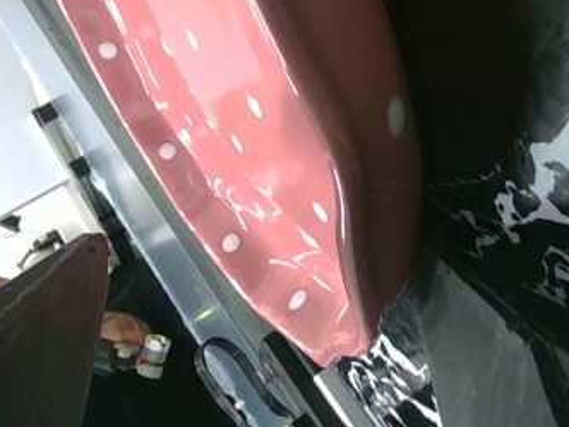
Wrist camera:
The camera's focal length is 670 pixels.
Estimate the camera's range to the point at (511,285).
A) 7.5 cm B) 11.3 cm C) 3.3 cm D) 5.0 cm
B
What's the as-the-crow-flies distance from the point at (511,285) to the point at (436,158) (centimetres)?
2.9 cm.
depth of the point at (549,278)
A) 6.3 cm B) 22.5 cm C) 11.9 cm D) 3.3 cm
C
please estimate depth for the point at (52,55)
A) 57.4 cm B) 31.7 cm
A
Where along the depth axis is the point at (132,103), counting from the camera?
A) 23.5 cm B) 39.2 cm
A
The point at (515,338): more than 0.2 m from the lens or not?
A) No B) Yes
A
